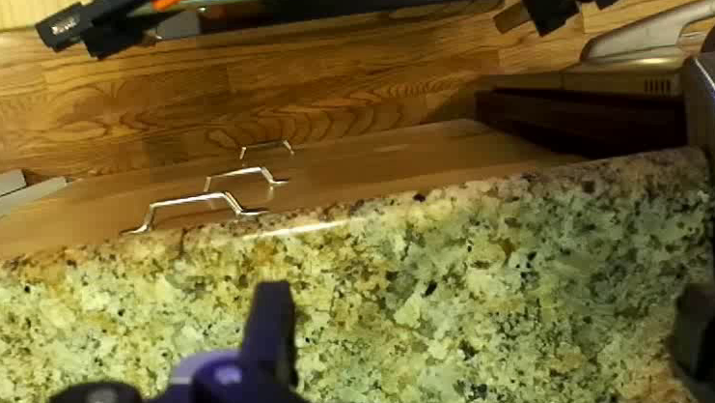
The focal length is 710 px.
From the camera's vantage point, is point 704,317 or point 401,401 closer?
point 704,317

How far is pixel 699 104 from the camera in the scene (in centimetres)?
50.1

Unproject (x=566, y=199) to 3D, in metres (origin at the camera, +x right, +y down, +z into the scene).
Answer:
(0.146, -0.001, 0.495)

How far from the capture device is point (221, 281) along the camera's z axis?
0.498 m

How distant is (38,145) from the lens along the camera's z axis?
1472 millimetres

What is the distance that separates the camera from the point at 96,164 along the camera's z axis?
1478 mm

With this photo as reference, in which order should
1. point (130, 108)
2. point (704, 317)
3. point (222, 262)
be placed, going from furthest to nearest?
point (130, 108) > point (222, 262) > point (704, 317)

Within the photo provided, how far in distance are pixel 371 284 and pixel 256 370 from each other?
15.28 inches

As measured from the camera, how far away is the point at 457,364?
1.689 ft

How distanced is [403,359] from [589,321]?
13.8cm

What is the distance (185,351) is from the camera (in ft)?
1.663

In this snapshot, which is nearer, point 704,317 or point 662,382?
point 704,317

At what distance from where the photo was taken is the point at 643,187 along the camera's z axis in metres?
0.494

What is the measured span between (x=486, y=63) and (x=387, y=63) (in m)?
0.202

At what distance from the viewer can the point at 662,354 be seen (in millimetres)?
518

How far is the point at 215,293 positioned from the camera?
500 mm

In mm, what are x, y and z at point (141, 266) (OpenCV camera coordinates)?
(-152, 46, 495)

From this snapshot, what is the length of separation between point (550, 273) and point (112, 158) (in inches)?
46.32

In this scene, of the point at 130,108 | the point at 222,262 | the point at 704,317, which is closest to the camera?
the point at 704,317

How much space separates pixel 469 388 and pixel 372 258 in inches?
4.87

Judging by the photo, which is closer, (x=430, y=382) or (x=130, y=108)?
(x=430, y=382)

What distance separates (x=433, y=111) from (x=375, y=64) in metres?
0.152

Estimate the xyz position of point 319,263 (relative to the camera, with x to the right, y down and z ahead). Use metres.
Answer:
(-0.027, 0.044, 0.498)
